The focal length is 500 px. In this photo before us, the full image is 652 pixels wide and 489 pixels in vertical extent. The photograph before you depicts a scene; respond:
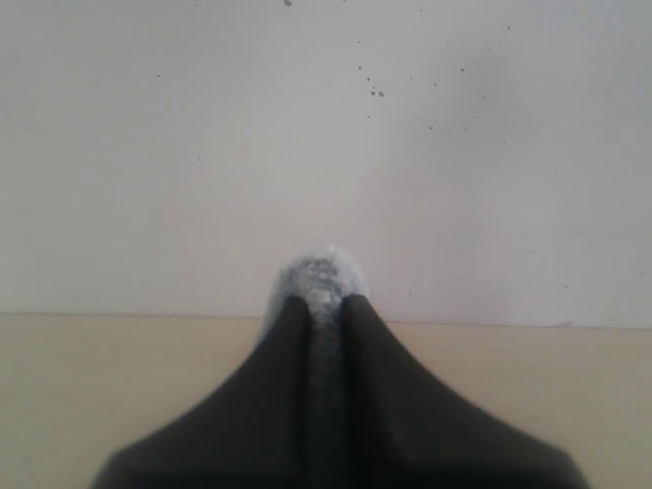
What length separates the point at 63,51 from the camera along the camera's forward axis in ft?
1.88

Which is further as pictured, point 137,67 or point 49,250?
point 49,250

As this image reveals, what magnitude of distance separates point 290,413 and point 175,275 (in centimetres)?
65.8

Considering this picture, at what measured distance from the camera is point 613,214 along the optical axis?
0.65 metres

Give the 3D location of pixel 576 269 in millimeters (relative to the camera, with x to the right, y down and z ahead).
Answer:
(340, 64, 682)

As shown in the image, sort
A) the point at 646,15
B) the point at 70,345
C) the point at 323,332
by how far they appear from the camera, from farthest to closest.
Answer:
the point at 70,345 > the point at 646,15 > the point at 323,332

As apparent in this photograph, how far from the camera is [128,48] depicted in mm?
570

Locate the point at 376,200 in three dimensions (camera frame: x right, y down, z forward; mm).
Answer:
(67, -28, 645)

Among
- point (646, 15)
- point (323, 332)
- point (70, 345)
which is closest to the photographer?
point (323, 332)

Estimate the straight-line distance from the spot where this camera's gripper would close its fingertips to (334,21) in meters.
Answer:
0.51

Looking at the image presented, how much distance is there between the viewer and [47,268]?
69.1cm

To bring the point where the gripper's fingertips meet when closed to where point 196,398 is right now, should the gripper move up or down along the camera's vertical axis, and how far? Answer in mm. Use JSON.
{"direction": "down", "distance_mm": 170}

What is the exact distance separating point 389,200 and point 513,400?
0.909 feet

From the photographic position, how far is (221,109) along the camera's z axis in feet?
1.96

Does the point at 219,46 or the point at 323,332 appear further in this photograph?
the point at 219,46

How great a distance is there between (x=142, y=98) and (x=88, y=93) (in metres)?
0.06

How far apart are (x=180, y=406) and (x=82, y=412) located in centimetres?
10.5

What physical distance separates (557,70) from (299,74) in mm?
295

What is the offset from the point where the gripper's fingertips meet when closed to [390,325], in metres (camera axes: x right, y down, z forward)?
(0.094, 0.117, 0.598)

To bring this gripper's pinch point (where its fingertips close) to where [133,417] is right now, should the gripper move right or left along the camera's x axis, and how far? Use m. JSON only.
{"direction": "left", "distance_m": 0.208}

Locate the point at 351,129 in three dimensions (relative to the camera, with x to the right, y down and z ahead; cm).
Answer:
(3.4, -11.2, 60.8)

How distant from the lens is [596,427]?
55.3cm

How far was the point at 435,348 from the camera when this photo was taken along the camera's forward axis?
26.35 inches

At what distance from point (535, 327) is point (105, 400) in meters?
0.57

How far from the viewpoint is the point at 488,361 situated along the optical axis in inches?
25.57

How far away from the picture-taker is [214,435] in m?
0.06

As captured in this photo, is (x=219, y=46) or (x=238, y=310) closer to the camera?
(x=219, y=46)
